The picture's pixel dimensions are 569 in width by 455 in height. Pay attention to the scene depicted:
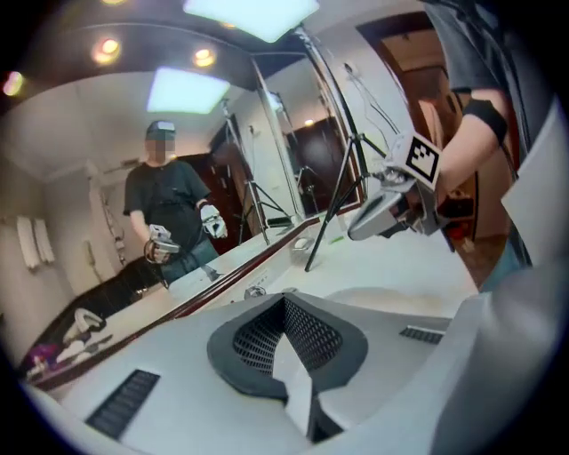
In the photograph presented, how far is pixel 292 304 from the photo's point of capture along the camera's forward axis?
0.092 metres

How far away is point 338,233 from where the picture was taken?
0.633m

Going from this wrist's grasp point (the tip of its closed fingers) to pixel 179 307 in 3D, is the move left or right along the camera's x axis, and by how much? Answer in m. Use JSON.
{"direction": "left", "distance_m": 0.246}

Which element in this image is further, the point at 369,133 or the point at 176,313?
the point at 369,133

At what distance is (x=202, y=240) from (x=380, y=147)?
1210 millimetres

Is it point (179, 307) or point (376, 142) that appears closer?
point (179, 307)

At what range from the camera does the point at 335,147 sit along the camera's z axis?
770 mm

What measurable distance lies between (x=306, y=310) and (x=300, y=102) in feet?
3.729

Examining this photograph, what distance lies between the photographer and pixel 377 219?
175 mm

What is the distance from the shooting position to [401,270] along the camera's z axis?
0.313 metres

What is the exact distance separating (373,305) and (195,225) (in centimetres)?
97.3

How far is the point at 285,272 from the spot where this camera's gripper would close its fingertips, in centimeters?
41.5

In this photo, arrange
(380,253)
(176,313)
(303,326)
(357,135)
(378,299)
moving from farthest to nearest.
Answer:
(380,253), (357,135), (378,299), (176,313), (303,326)

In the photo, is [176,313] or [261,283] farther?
[261,283]

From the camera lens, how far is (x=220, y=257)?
899mm

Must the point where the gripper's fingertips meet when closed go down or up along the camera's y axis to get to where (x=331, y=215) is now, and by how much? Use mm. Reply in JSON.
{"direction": "up", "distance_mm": 90}

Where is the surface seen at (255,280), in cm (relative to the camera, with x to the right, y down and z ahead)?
(-8.5, 17.1, 40.1)

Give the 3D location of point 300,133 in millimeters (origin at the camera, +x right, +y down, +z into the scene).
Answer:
(127, -642, 814)

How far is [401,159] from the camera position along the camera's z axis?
5.41 inches

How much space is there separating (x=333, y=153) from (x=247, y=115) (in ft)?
2.590

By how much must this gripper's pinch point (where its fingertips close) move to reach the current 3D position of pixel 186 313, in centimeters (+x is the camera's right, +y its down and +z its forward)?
(-23.0, 14.8, 12.8)

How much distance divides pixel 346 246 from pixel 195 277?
829 mm

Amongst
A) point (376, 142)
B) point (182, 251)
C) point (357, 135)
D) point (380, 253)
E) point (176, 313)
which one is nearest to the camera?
point (176, 313)

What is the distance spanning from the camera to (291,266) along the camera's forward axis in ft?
1.757

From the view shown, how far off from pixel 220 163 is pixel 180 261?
1375 mm

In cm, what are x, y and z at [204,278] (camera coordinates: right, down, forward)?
(-42.2, 28.5, 64.4)

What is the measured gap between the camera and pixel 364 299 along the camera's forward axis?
0.289 m
